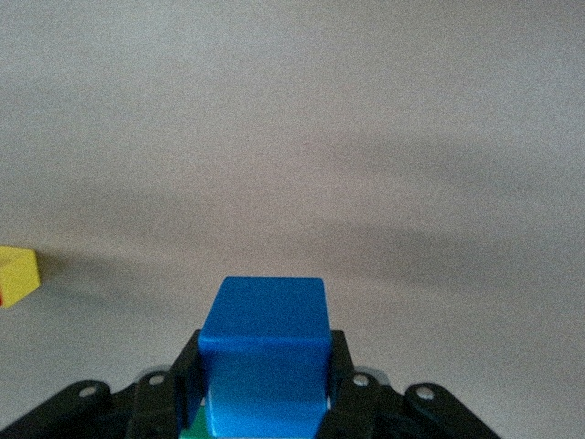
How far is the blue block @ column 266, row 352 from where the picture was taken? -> 129 millimetres, roughly.
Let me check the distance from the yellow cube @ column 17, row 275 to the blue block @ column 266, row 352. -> That's roughly 391 millimetres.
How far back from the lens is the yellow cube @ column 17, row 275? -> 386 millimetres.
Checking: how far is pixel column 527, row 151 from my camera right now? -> 328 millimetres or so.
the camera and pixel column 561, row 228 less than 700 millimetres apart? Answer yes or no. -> yes
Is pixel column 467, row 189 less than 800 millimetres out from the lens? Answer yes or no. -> yes
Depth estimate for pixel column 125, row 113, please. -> I'd say 343 millimetres.
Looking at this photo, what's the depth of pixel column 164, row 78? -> About 328 millimetres from the camera.
